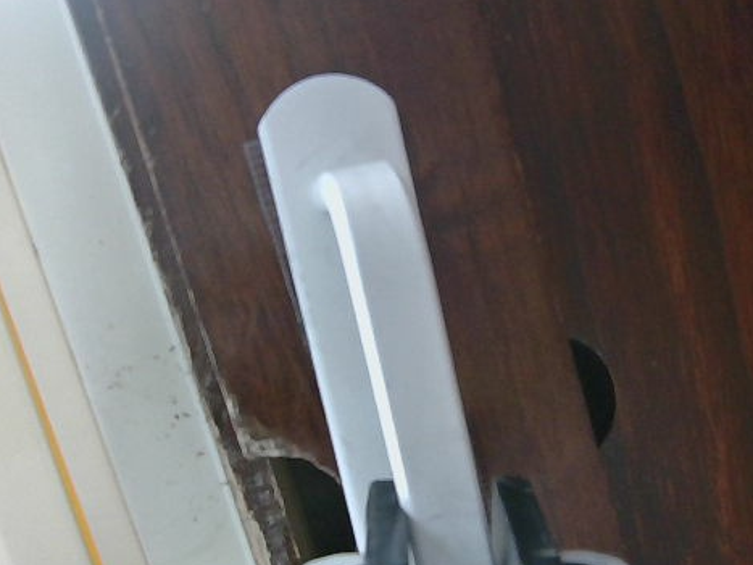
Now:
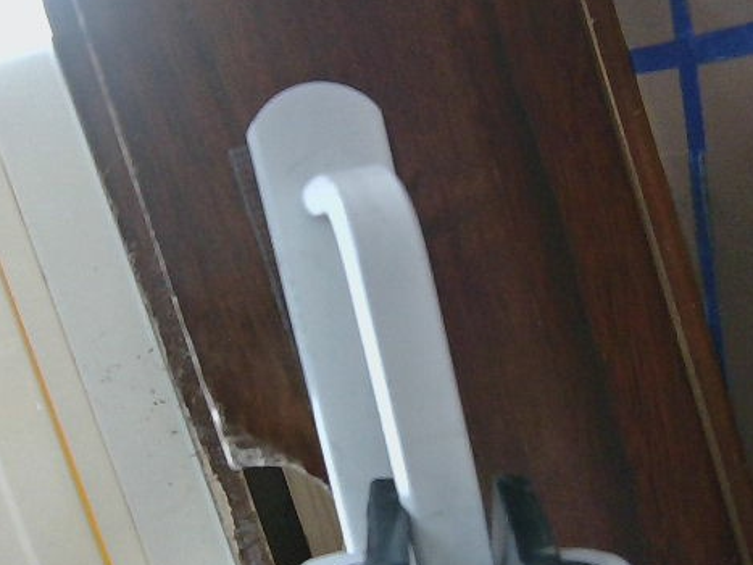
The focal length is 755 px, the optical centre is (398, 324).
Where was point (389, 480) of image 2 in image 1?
moved
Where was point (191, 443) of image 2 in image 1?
[221, 468]
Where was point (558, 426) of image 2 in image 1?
[691, 458]
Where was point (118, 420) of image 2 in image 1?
[130, 437]
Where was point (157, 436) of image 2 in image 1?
[178, 458]
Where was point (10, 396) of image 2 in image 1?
out of view
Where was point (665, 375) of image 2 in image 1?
out of view
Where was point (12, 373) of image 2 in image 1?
out of view
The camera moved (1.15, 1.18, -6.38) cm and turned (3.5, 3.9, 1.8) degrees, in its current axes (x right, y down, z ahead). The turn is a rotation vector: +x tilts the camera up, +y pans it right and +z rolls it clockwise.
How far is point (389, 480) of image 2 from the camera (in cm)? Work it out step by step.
Match in image 1: it moved, so can't triangulate
Estimated depth ≈ 15.1 cm
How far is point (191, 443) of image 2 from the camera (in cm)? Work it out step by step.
Match in image 1: (221, 468)
Lens distortion: small
Corrected for the turn = (221, 468) rotated by (-3.5, -3.9, -1.8) degrees = (168, 526)
Shift in y = 526 − 443 = 83 px
Pixels from centre = 526 − 324 = 202 px
Depth = (focal length × move down − pixels from centre × move ahead) ÷ shift = (755 × 1.18 − 202 × (-6.38)) ÷ 83 = (890.9 − (-1288.76)) ÷ 83 = 2179.66 ÷ 83 = 26.3 cm
